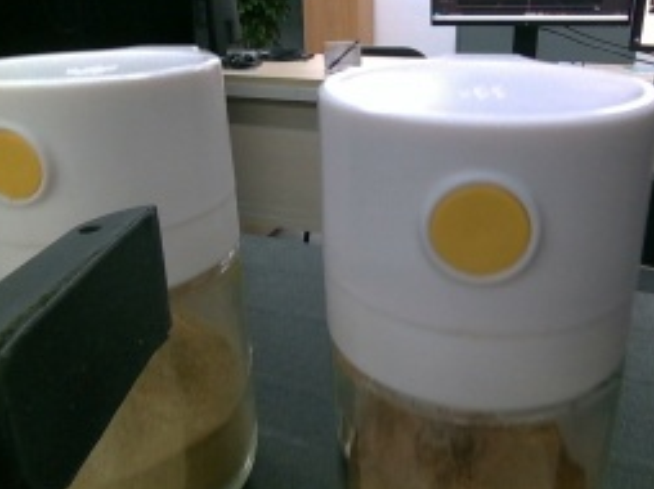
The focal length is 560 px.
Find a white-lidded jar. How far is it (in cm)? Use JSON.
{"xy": [487, 150], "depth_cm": 7.4}
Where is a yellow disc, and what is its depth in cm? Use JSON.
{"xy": [480, 222], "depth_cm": 7.8}
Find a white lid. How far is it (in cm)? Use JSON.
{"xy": [88, 129], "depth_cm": 10.6}
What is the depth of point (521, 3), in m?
1.68
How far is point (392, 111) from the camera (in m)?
0.08
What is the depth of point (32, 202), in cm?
10.8
